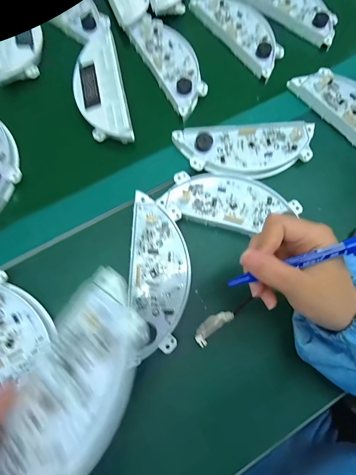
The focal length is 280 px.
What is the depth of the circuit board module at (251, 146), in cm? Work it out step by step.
Endpoints: (173, 143), (313, 134)
Actual size ≈ 17.2 cm
Size in the image = √((313 - 173)² + (143 - 134)²) = 140 px
Depth = focal length · actual size / size in the image = 280 · 17.2 / 140 = 34.4 cm
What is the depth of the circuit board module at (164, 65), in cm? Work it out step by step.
Endpoints: (142, 17), (197, 103)
Actual size ≈ 14.8 cm
Size in the image = √((197 - 142)² + (103 - 17)²) = 102 px
Depth = focal length · actual size / size in the image = 280 · 14.8 / 102 = 40.6 cm
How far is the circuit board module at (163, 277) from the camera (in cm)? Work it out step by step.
Endpoints: (148, 196), (139, 364)
Actual size ≈ 18.0 cm
Size in the image = √((148 - 139)² + (364 - 196)²) = 168 px
Depth = focal length · actual size / size in the image = 280 · 18.0 / 168 = 30.0 cm
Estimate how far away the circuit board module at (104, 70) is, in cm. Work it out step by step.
Endpoints: (100, 14), (127, 144)
Actual size ≈ 18.0 cm
Size in the image = √((127 - 100)² + (144 - 14)²) = 133 px
Depth = focal length · actual size / size in the image = 280 · 18.0 / 133 = 37.9 cm
